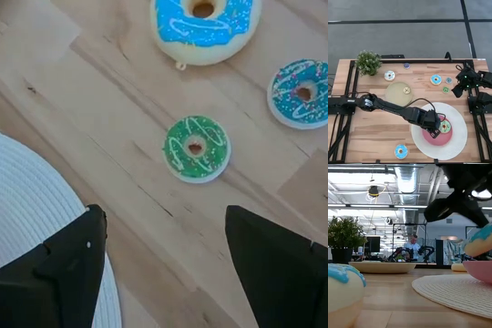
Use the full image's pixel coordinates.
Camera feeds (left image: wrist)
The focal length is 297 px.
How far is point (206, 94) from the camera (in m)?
0.23
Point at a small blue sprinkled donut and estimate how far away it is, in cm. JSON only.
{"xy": [306, 91], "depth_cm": 20.1}
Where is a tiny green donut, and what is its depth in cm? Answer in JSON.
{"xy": [197, 147], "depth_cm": 22.5}
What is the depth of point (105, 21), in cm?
26.5
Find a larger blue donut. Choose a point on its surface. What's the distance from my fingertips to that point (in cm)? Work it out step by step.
Where the fingertips would meet: at (166, 217), depth ~ 10.9 cm
Larger blue donut: at (204, 27), depth ~ 21.0 cm
Forward = object depth - fingertip depth = 21.0 - 10.9 = 10.1 cm
Right of the fingertips ~ 3.7 cm
Down from the fingertips ~ -11.7 cm
Total distance = sqrt(forward**2 + right**2 + down**2) = sqrt(10.1**2 + 3.7**2 + (-11.7)**2) = 15.9 cm
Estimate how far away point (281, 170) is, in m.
0.21
